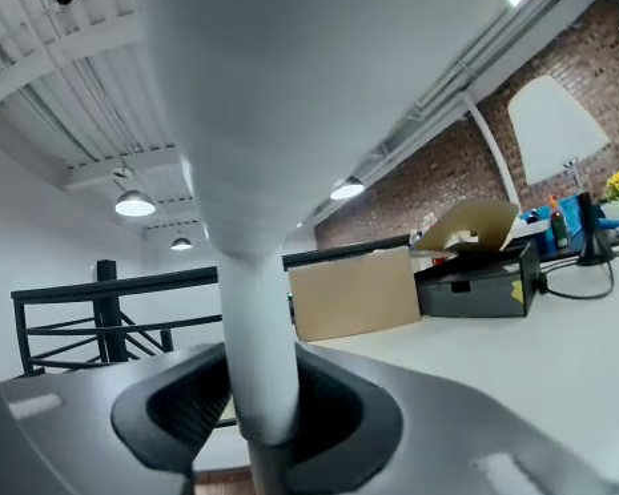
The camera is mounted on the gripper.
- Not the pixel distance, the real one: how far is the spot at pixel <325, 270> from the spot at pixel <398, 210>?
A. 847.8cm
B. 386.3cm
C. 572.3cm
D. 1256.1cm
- B
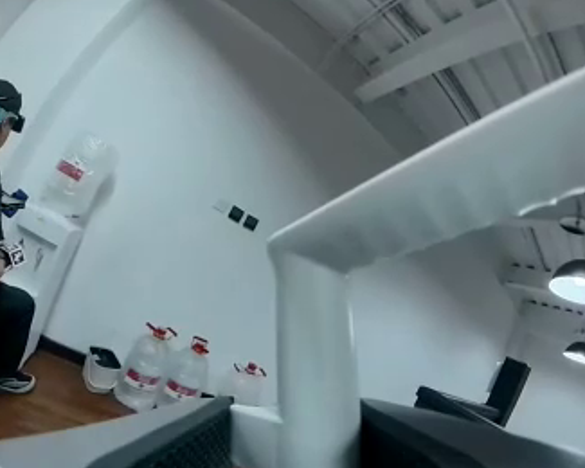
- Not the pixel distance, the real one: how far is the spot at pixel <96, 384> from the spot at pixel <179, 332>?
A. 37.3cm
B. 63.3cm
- B
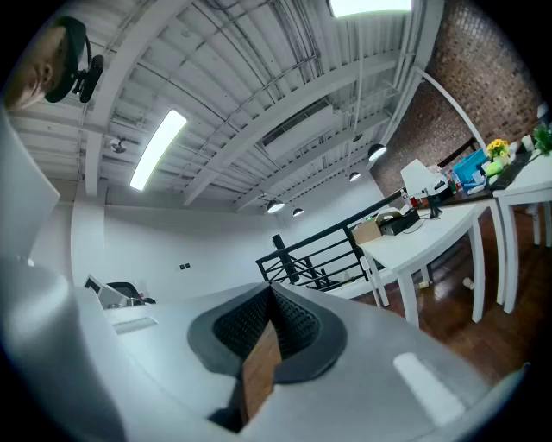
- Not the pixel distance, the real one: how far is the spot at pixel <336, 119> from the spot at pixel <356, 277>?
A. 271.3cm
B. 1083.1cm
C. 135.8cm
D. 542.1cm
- A
